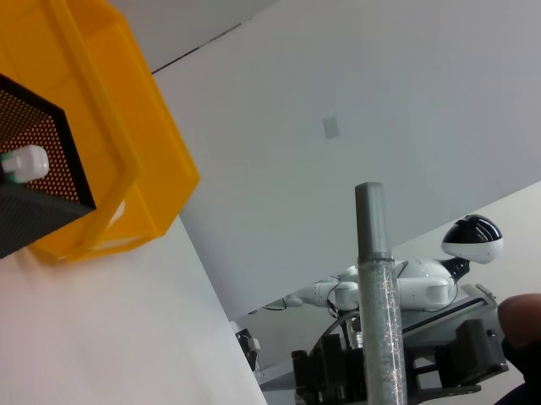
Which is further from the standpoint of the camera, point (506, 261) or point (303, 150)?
point (506, 261)

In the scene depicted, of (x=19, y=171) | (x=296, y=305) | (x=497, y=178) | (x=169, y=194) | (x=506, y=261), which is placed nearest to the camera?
(x=19, y=171)

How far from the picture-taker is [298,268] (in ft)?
2.612

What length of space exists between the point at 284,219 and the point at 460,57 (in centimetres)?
34.4

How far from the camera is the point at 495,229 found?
1.959 metres

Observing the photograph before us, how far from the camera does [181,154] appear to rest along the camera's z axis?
503mm

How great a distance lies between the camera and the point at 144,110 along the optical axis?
1.671 ft

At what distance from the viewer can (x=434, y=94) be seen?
746mm

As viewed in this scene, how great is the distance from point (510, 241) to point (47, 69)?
235.4 centimetres

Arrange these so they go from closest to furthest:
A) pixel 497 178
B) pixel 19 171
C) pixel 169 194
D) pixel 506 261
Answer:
pixel 19 171 → pixel 169 194 → pixel 497 178 → pixel 506 261

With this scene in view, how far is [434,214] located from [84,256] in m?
0.525

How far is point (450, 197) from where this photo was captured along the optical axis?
0.753m

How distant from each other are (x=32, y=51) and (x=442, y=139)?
0.560 meters

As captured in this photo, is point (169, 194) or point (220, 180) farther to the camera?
point (220, 180)

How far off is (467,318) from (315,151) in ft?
4.611

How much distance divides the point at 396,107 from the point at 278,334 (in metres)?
1.947

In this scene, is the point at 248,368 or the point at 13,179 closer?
the point at 13,179

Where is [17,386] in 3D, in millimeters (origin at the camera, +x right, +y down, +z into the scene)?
(-159, 117, 335)

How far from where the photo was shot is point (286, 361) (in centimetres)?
221.1

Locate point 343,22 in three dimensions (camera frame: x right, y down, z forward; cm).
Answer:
(11.6, -26.9, 76.0)

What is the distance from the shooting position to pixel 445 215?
758mm

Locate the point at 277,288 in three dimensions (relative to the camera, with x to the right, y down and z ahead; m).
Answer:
(0.021, 0.130, 0.804)

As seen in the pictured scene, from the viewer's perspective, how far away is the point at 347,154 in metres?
0.772
